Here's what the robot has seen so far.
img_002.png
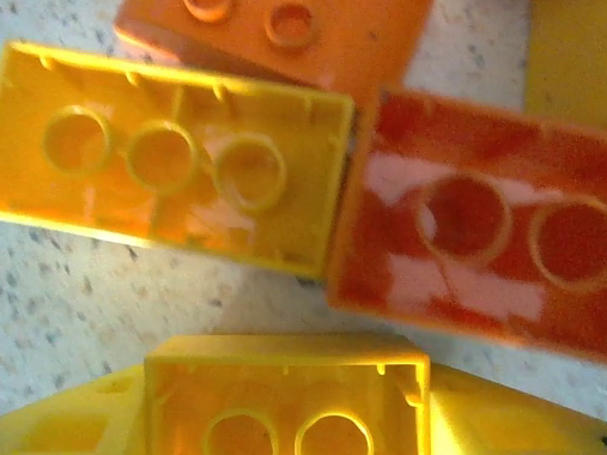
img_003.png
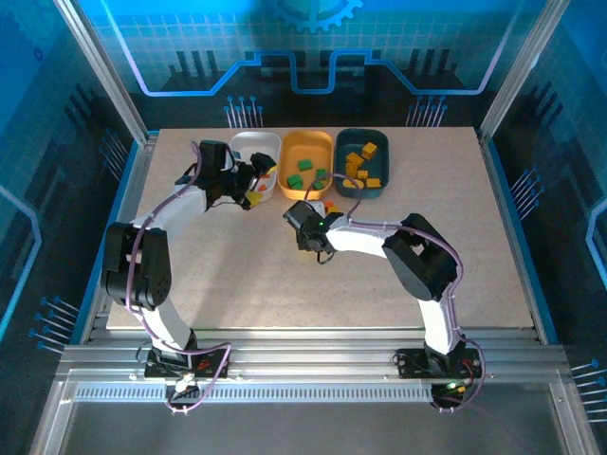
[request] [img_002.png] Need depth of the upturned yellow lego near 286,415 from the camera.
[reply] about 3.3 inches
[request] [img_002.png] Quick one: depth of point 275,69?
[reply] about 3.3 inches
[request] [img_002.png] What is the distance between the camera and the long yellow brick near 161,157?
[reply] about 3.2 inches
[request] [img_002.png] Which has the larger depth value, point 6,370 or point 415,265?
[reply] point 6,370
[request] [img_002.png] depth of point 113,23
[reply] about 4.1 inches
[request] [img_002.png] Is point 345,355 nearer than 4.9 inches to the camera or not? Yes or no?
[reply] yes
